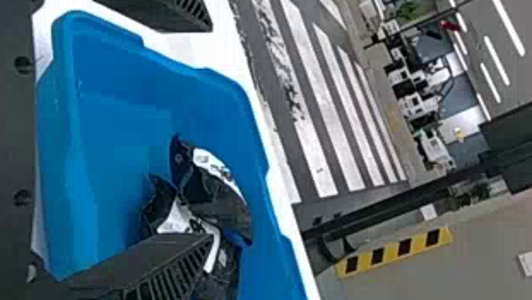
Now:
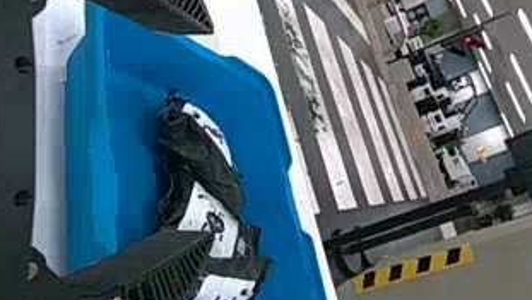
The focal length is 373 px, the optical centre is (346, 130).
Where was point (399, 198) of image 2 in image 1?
[379, 181]
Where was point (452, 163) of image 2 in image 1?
[430, 145]
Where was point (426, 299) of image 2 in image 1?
[408, 280]
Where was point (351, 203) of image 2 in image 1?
[331, 190]
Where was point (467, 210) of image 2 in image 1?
[445, 192]
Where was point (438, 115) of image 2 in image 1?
[416, 98]
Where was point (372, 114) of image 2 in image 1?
[349, 99]
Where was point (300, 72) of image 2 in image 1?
[276, 62]
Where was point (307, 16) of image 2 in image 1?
[280, 3]
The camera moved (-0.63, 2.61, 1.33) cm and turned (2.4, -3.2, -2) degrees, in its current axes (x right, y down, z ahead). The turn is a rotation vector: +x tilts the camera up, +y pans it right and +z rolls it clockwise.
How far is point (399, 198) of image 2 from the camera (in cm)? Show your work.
Match in image 1: (379, 181)
Lens distortion: small
With the camera's turn undone = (379, 181) rotated by (-2.4, 3.2, 2) degrees = (398, 199)
Disparity in x = 398 − 399 = -1 px, too small to triangulate
Depth by eye ≈ 455.4 cm
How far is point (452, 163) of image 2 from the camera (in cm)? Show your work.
Match in image 1: (430, 145)
Lens distortion: small
With the camera's turn undone = (430, 145) rotated by (-2.4, 3.2, 2) degrees = (452, 164)
Disparity in y = 164 − 163 = 1 px, too small to triangulate
Depth by eye ≈ 925.3 cm
